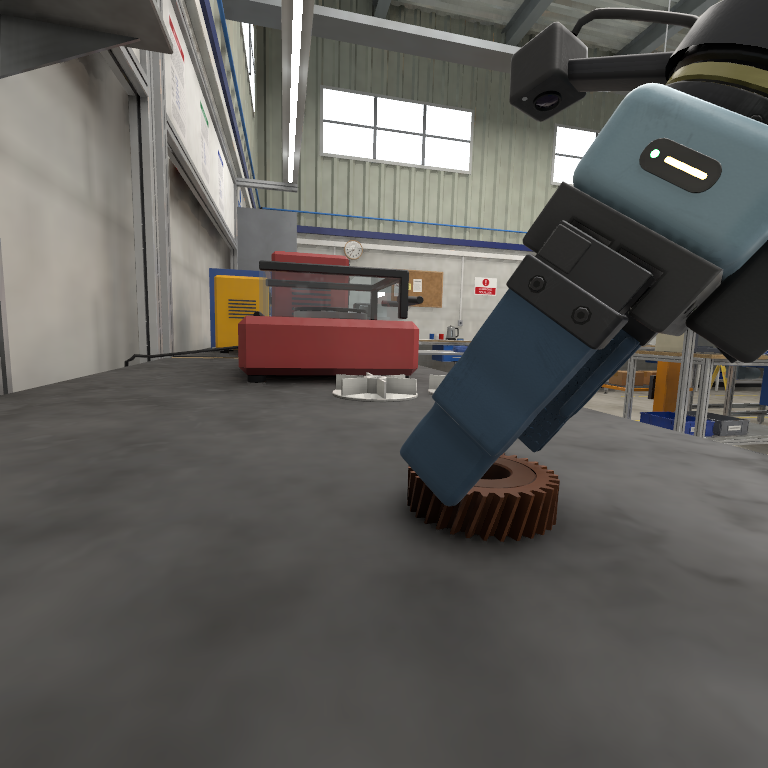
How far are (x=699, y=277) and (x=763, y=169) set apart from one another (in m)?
0.025

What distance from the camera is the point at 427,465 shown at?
0.150 meters

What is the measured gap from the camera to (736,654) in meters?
0.107

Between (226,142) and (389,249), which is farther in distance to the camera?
(389,249)

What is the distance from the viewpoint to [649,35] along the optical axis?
6.658 meters

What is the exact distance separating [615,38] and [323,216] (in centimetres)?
575.5

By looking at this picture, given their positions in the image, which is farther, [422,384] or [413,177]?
[413,177]

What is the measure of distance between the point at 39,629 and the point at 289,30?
183.0cm

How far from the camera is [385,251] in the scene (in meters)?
6.818

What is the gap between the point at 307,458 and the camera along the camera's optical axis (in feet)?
0.862

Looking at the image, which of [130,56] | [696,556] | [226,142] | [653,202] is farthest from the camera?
[226,142]

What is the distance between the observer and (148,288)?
103.6 cm

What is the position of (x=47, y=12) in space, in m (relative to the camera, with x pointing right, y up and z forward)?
(-0.346, 0.382, 0.429)

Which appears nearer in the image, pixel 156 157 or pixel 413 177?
pixel 156 157

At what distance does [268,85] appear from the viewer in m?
6.075

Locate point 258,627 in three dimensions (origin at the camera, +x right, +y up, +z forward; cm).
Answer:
(-3.4, -6.6, 11.2)

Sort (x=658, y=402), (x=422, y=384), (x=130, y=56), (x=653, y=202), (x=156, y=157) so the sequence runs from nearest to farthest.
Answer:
(x=653, y=202) → (x=422, y=384) → (x=130, y=56) → (x=156, y=157) → (x=658, y=402)

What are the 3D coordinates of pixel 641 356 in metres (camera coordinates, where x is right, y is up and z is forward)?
(2.082, 0.222, 3.370)

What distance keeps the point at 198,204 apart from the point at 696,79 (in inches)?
93.21

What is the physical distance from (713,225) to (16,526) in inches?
9.93

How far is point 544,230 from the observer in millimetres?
125

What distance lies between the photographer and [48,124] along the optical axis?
758 mm

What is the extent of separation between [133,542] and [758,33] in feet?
0.794
